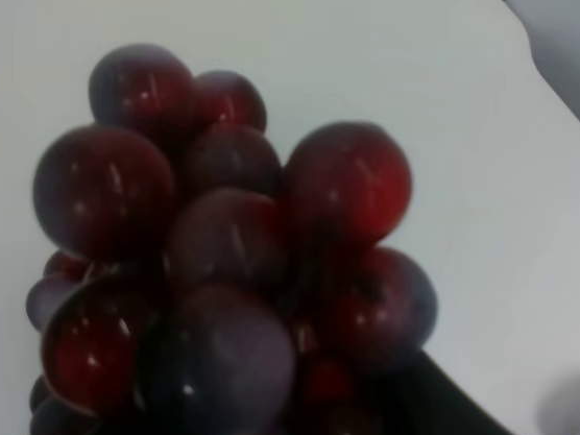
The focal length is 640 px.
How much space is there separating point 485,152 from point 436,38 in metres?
0.091

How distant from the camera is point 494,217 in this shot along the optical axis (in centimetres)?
38.2

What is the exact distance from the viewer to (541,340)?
34.9 centimetres

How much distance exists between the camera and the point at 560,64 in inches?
17.68

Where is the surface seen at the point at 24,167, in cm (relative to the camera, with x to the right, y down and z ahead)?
(-14.3, -2.7, 35.3)

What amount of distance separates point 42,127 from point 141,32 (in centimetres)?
8.8

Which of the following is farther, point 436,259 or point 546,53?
point 546,53

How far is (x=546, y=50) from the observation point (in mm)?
454

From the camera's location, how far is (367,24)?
43.0 cm

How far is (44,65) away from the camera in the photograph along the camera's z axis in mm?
382

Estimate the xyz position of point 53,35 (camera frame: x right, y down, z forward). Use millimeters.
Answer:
(-141, -109, 392)

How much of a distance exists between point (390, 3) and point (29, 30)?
0.232 m

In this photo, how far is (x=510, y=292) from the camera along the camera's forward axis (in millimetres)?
365

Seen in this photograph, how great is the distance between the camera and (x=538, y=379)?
33.7 cm

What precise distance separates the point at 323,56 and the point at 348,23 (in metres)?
0.034

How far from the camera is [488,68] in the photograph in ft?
1.413

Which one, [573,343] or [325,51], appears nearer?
[573,343]

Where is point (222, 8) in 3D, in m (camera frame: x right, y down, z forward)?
(-0.044, -0.135, 0.420)

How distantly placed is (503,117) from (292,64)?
0.141 m

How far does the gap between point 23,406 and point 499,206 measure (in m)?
0.279

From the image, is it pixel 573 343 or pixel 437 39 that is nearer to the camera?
pixel 573 343
